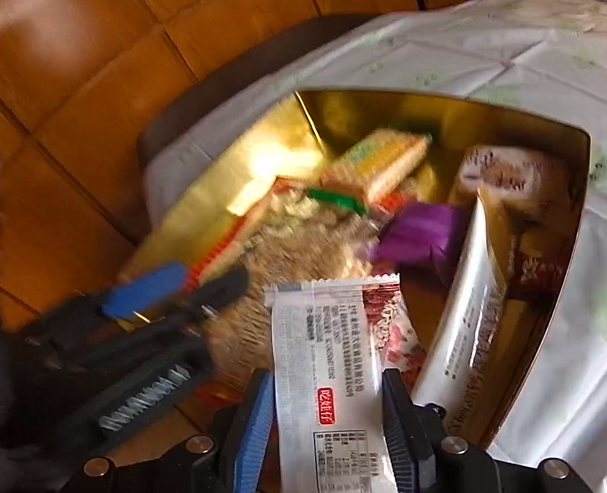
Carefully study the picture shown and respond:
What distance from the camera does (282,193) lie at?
309 mm

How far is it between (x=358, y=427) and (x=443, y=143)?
246 millimetres

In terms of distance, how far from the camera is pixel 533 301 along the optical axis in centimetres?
16.2

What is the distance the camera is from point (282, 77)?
1.671 ft

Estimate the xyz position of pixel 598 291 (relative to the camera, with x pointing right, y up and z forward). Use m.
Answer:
(0.174, -0.021, 0.152)

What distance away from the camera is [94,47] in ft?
1.953

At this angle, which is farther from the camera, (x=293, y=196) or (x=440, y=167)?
(x=293, y=196)

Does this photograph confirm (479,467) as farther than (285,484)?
No

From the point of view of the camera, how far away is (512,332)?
16.6cm

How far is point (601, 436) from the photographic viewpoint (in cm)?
11.1

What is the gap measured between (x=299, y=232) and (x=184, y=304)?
0.131 m

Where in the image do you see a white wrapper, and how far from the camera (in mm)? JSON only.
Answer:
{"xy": [328, 400], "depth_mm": 105}

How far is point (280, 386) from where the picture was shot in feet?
0.358

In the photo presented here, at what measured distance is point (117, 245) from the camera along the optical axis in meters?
0.892

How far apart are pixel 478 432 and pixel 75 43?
92.2cm

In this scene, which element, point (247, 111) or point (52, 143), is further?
point (52, 143)

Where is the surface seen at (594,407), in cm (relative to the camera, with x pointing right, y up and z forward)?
(15.3, -8.0, 12.2)
